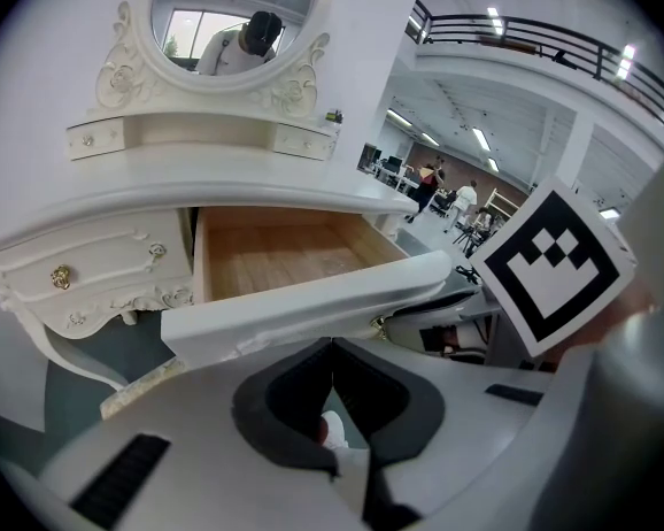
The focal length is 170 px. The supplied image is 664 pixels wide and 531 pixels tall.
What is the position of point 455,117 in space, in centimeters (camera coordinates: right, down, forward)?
(301.3, -351.0, 284.5)

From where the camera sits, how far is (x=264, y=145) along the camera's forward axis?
42.8 centimetres

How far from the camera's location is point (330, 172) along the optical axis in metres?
0.363

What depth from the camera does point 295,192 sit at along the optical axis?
0.219 metres

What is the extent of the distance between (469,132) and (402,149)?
216.4 centimetres

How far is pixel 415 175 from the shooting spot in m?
5.009

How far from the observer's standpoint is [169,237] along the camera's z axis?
17.9cm

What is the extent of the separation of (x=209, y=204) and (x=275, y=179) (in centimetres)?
9.2

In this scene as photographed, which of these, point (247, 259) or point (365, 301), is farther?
point (247, 259)

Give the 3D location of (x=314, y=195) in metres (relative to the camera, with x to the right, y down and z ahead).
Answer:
(-0.025, -0.098, 0.233)

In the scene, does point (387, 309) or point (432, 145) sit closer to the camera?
point (387, 309)

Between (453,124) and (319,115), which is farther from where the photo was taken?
(453,124)

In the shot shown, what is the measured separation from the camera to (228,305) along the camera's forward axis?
0.362 ft

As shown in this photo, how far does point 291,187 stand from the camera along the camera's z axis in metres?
0.215

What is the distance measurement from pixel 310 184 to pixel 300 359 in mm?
238

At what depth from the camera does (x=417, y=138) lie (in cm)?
448.7

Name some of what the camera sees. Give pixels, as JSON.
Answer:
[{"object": "gold knob", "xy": [60, 275]}]

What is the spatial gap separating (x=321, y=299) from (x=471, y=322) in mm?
107
